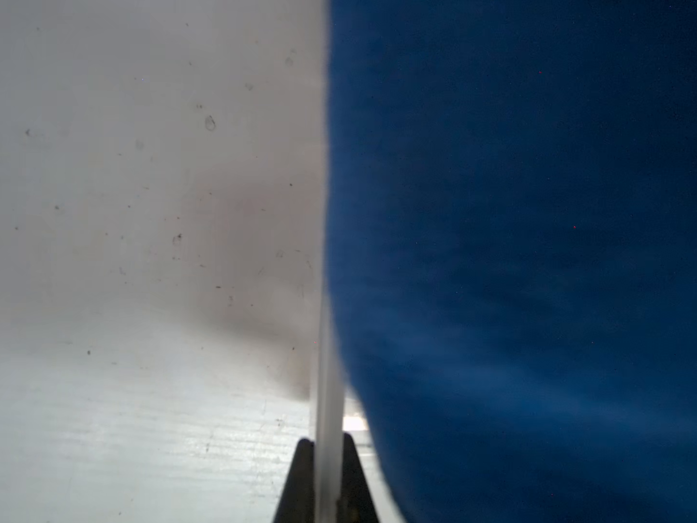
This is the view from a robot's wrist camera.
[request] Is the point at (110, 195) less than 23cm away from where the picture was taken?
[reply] Yes.
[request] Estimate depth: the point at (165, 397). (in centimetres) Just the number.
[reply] 13.4
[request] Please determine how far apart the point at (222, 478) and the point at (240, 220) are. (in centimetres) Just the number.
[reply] 11.2
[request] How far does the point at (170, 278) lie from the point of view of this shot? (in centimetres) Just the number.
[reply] 13.3
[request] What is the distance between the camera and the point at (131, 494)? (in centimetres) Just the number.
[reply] 12.9
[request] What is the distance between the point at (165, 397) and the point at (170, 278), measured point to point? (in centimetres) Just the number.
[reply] 4.9
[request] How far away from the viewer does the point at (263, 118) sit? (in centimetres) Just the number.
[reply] 14.6
